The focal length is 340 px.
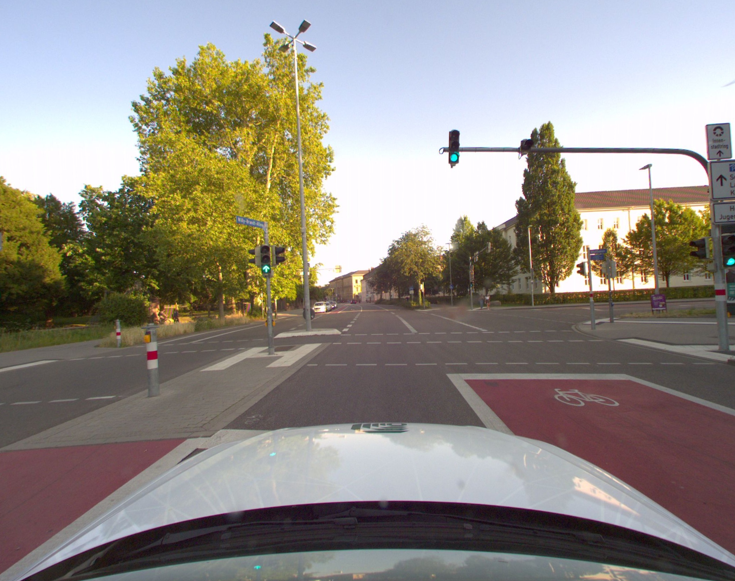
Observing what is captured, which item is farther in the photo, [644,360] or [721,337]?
[721,337]

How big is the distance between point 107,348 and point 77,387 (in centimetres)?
1021

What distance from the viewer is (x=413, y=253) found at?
40673 millimetres

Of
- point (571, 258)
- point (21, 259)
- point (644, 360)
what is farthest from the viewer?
point (571, 258)

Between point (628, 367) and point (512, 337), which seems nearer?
point (628, 367)

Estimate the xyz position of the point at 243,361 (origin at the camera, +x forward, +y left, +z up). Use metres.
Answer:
(9.22, 3.33, -1.88)

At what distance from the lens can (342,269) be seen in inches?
1656

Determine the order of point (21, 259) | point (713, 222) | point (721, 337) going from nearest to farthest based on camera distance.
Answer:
point (713, 222), point (721, 337), point (21, 259)

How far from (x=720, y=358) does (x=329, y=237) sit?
37923mm

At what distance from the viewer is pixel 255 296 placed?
37.7 metres

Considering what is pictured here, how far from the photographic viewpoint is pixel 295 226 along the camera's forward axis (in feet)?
145

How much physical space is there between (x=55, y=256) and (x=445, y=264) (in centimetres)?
4052

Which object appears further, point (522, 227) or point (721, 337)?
point (522, 227)

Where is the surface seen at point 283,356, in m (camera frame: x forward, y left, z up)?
(9.43, 2.30, -1.81)

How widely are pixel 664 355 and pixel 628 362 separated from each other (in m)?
1.81

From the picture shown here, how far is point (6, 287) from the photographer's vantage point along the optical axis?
26551 millimetres

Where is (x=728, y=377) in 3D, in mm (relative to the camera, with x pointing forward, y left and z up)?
(6134, -6675, -1587)

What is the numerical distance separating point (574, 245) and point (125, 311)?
46.0m

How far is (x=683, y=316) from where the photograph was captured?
1755cm

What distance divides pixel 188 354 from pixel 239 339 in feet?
16.2

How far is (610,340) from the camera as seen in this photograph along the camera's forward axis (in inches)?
456

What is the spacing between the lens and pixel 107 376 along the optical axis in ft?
27.5

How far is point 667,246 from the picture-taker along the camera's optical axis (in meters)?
36.9
